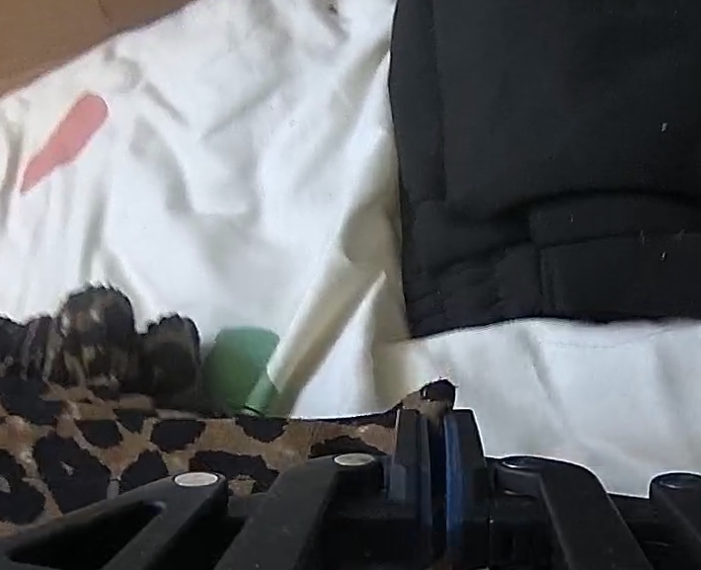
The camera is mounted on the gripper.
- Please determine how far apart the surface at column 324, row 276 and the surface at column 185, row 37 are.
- The distance from the surface at column 324, row 276 to the surface at column 185, row 37 is 25.1 centimeters.
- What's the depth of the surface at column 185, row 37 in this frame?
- The z-distance from the camera to the surface at column 185, row 37 is 43.5 centimeters.
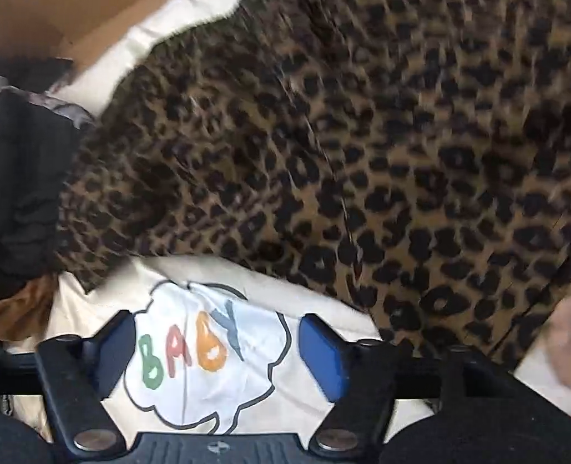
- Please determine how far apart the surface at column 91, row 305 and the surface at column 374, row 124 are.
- The distance from the surface at column 91, row 305 to the surface at column 374, row 124 is 33.7 centimeters.
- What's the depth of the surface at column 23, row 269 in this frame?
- The z-distance from the camera to the surface at column 23, row 269 is 40.8 centimeters.
